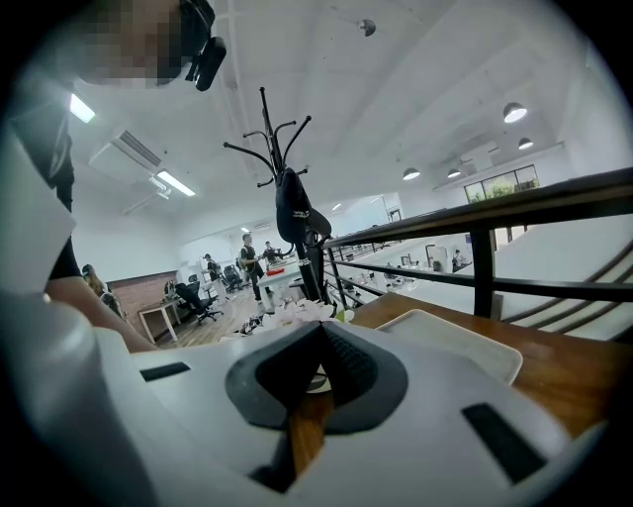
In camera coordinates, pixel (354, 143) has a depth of 3.47 m.
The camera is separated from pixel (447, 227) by 0.37 m.
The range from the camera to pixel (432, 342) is 0.25 m.
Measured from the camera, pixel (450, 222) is 0.35 m away.
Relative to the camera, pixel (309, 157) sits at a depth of 3.64 m.
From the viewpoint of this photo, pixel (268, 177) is 3.75 m away.
